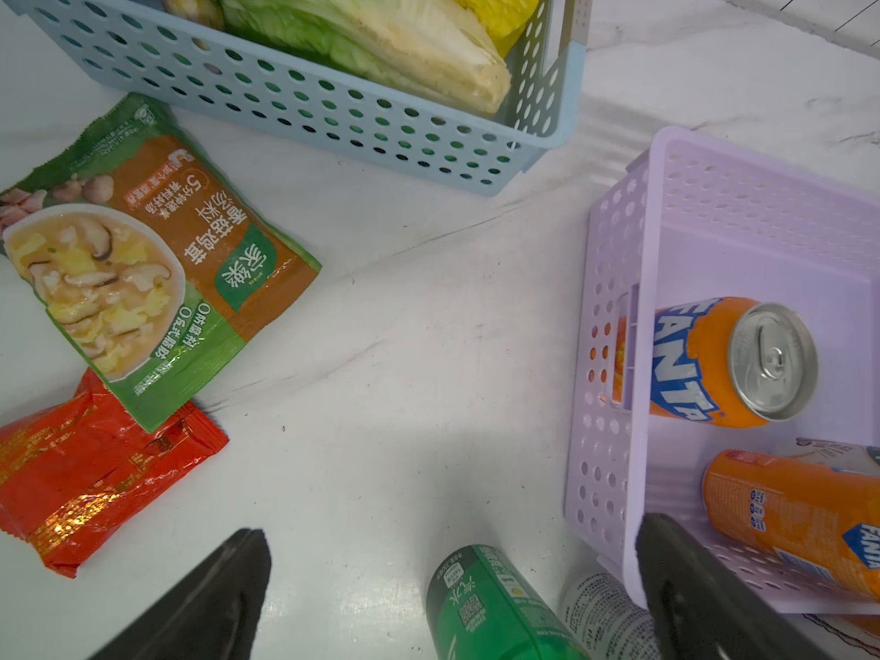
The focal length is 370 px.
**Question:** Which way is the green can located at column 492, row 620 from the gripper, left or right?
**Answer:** Right

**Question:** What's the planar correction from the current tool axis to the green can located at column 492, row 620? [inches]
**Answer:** Right by 1.1 in, down by 4.3 in

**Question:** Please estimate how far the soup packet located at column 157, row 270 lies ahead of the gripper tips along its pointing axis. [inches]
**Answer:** 5.5 in

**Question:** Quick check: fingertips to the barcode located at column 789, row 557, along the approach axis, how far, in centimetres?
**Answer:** 8.4 cm

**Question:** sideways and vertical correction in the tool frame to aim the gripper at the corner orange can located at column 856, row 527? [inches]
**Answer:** Right by 8.9 in, down by 3.5 in

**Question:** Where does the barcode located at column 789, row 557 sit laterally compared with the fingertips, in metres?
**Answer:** Right by 0.222 m

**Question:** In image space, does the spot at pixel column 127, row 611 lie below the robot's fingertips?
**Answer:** Yes

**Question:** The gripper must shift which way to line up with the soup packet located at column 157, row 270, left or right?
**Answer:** Left

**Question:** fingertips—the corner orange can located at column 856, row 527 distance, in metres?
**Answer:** 0.252 m

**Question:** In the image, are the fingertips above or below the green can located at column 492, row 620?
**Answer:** Above

